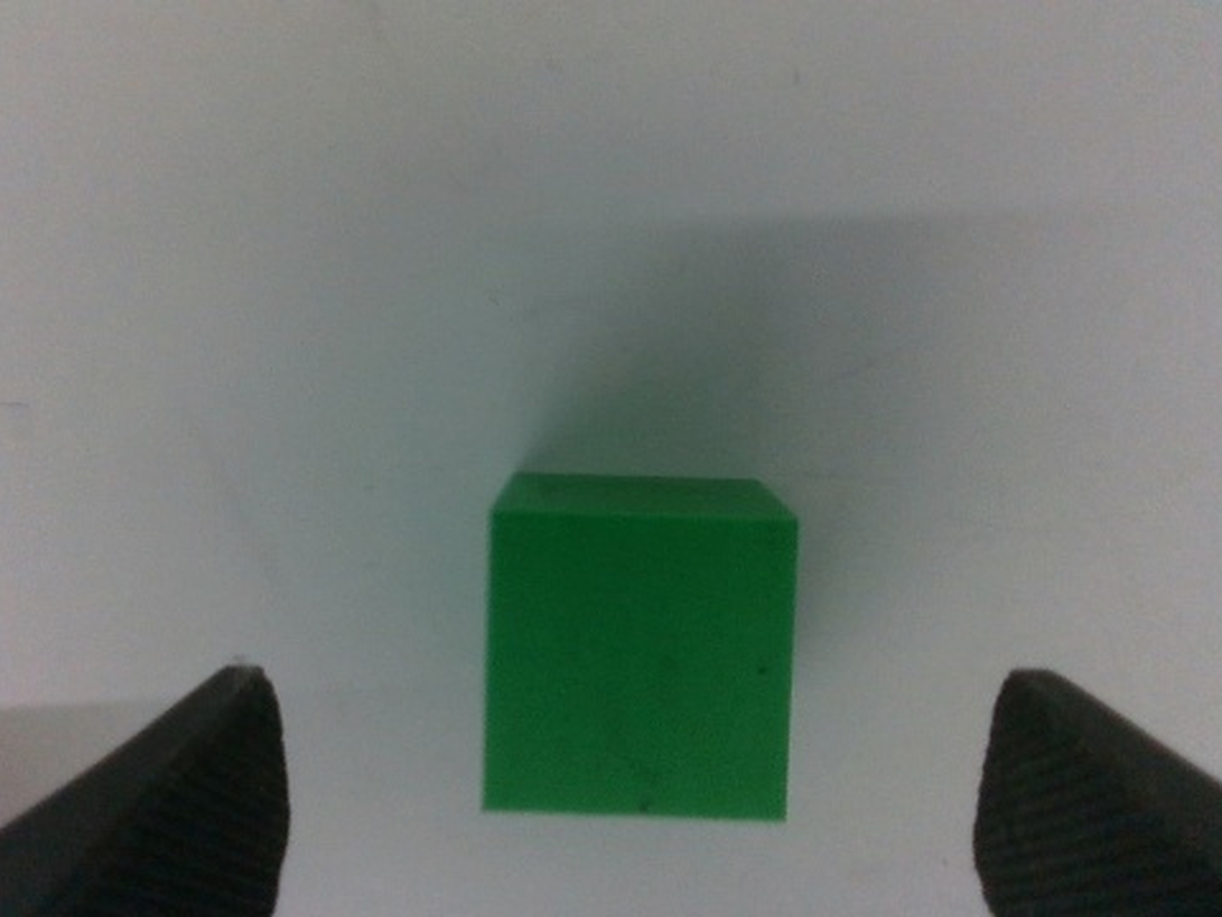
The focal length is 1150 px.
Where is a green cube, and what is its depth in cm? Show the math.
Pixel: (642, 561)
Opposite edges: (490, 640), (790, 651)
Size in the image = √((790 − 490)² + (651 − 640)²) = 300 px
Actual size ≈ 4.7 cm
Distance = focal length × actual size / size in the image = 1150 × 4.7 / 300 = 18.0 cm
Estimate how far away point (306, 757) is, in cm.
23.5
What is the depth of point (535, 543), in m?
0.180
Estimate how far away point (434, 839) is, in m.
0.237
